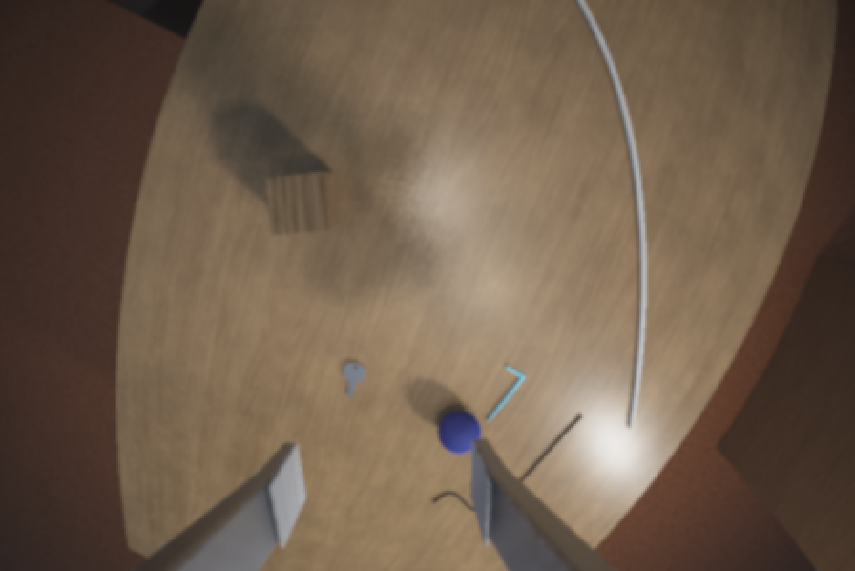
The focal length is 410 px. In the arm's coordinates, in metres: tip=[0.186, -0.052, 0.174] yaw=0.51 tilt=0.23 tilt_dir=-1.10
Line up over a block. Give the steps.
Block: pixel (302, 203)
Where the gripper would land: (399, 289)
Offset right in the image ≈ -0.066 m
Offset up in the image ≈ 0.084 m
Image right, in the arm's axes = (cos(yaw), sin(yaw)) = (cos(0.51), sin(0.51)) = (0.873, 0.488)
Image up, in the arm's axes = (-sin(yaw), cos(yaw)) = (-0.488, 0.873)
Move = offset right × image right + offset up × image up = -0.066 × (0.873, 0.488) + 0.084 × (-0.488, 0.873) = (-0.099, 0.041) m
New position = tip + move = (0.186, -0.052) + (-0.099, 0.041) = (0.087, -0.011) m
Distance to move = √((-0.099)² + 0.041²) = 0.107 m
Lined up before the move (within 0.02 m)? 0.107 ≥ 0.02, so no
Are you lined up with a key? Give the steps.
Key: pixel (354, 375)
Where the gripper would land: (399, 289)
Offset right in the image ≈ -0.047 m
Offset up in the image ≈ -0.082 m
Image right, in the arm's axes = (cos(yaw), sin(yaw)) = (cos(0.51), sin(0.51)) = (0.873, 0.488)
Image up, in the arm's axes = (-sin(yaw), cos(yaw)) = (-0.488, 0.873)
Move = offset right × image right + offset up × image up = -0.047 × (0.873, 0.488) + (-0.082) × (-0.488, 0.873) = (-0.001, -0.095) m
New position = tip + move = (0.186, -0.052) + (-0.001, -0.095) = (0.185, -0.147) m
Distance to move = √((-0.001)² + (-0.095)²) = 0.095 m
Lined up (within 0.02 m)? 0.095 ≥ 0.02, so no
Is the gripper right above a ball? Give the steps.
Ball: pixel (458, 430)
Where the gripper would land: (399, 289)
Offset right in the image ≈ 0.050 m
Offset up in the image ≈ -0.125 m
Image right, in the arm's axes = (cos(yaw), sin(yaw)) = (cos(0.51), sin(0.51)) = (0.873, 0.488)
Image up, in the arm's axes = (-sin(yaw), cos(yaw)) = (-0.488, 0.873)
Move = offset right × image right + offset up × image up = 0.050 × (0.873, 0.488) + (-0.125) × (-0.488, 0.873) = (0.105, -0.085) m
New position = tip + move = (0.186, -0.052) + (0.105, -0.085) = (0.291, -0.137) m
Distance to move = √(0.105² + (-0.085)²) = 0.135 m
Lined up (within 0.02 m)? 0.135 ≥ 0.02, so no
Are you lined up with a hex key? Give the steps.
Hex key: pixel (510, 390)
Where the gripper would land: (399, 289)
Offset right in the image ≈ 0.106 m
Offset up in the image ≈ -0.105 m
Image right, in the arm's axes = (cos(yaw), sin(yaw)) = (cos(0.51), sin(0.51)) = (0.873, 0.488)
Image up, in the arm's axes = (-sin(yaw), cos(yaw)) = (-0.488, 0.873)
Move = offset right × image right + offset up × image up = 0.106 × (0.873, 0.488) + (-0.105) × (-0.488, 0.873) = (0.144, -0.040) m
New position = tip + move = (0.186, -0.052) + (0.144, -0.040) = (0.330, -0.092) m
Distance to move = √(0.144² + (-0.040)²) = 0.149 m
Lined up (within 0.02 m)? 0.149 ≥ 0.02, so no
